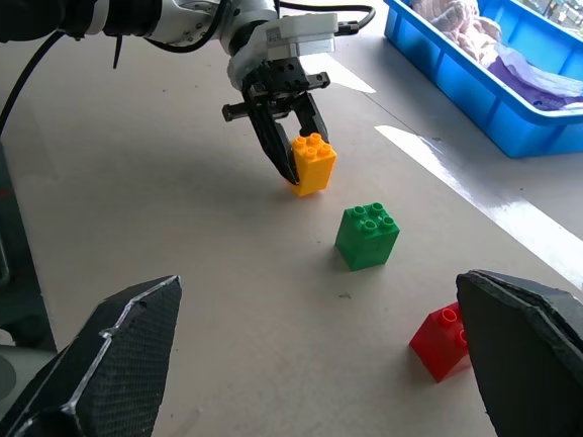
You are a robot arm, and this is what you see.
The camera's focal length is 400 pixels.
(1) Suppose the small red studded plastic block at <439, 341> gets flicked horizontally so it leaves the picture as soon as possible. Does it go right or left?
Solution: right
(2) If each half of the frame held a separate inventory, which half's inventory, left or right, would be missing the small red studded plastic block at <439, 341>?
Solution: left
